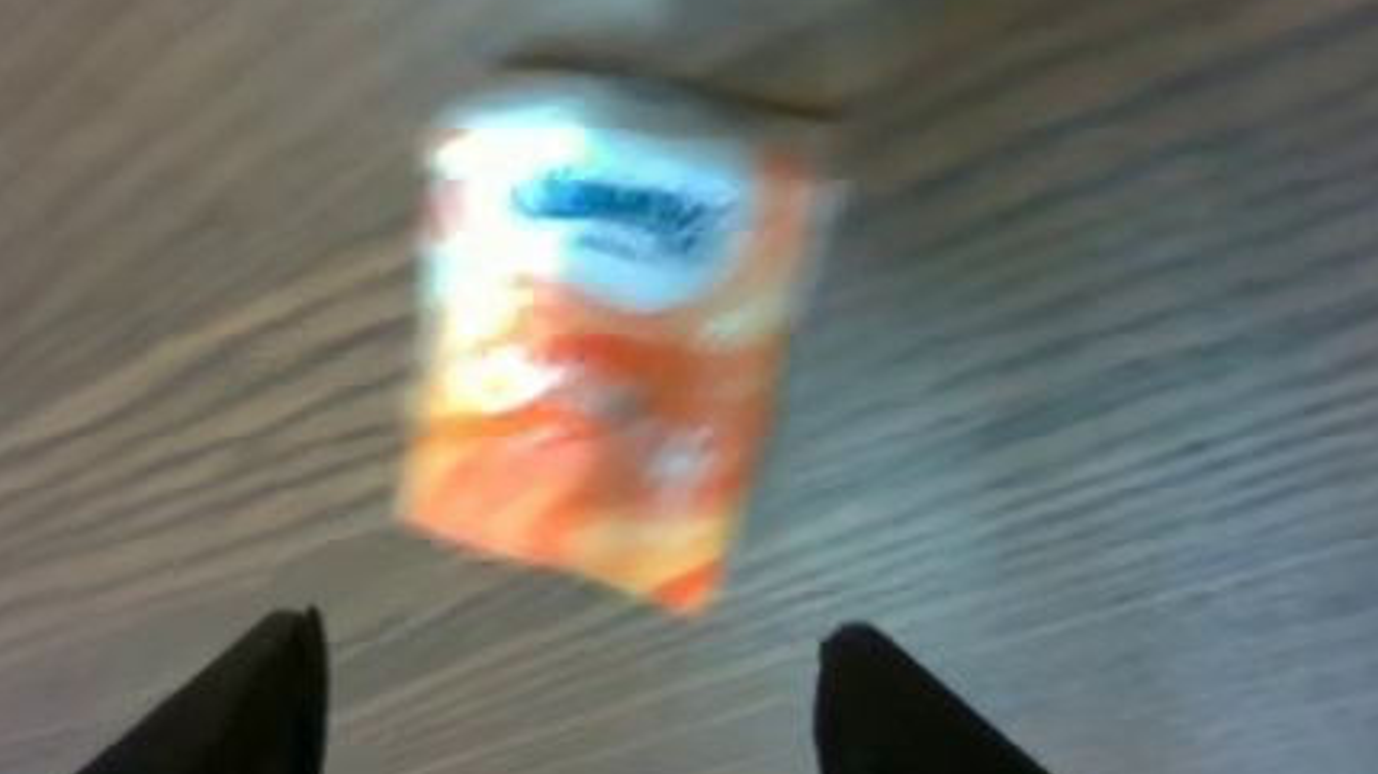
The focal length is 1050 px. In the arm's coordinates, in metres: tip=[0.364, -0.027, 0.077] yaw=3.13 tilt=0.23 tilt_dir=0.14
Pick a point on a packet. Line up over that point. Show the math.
Packet: at (608, 335)
Where the gripper would land: (669, 372)
Gap right in the picture ≈ -0.009 m
Gap up in the picture ≈ 0.005 m
Picture right, in the arm's axes = (cos(yaw), sin(yaw)) = (cos(3.13), sin(3.13)) = (-1.000, 0.012)
Picture up, in the arm's axes = (-sin(yaw), cos(yaw)) = (-0.012, -1.000)
Move = gap right × picture right + gap up × picture up = -0.009 × (-1.000, 0.012) + 0.005 × (-0.012, -1.000) = (0.009, -0.005) m
Goal = tip + move = (0.364, -0.027) + (0.009, -0.005) = (0.373, -0.032) m
Length of the move = √(0.009² + (-0.005)²) = 0.010 m
Already lined up (within 0.02 m)? 0.010 < 0.02, so yes
